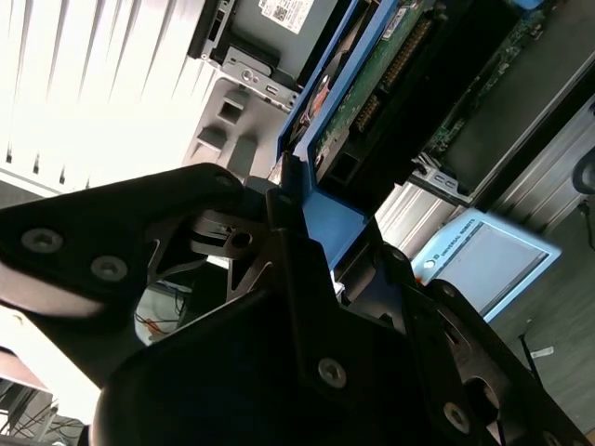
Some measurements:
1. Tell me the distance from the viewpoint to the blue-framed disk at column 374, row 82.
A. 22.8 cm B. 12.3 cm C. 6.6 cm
B
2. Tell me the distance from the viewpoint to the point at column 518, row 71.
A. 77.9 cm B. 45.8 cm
B
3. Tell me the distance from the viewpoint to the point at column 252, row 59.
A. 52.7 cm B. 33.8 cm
B
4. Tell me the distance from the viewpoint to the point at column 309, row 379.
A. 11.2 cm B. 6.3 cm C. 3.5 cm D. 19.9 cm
B
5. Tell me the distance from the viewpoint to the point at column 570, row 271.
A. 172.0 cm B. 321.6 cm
A
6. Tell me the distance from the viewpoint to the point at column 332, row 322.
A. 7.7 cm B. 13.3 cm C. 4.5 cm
A
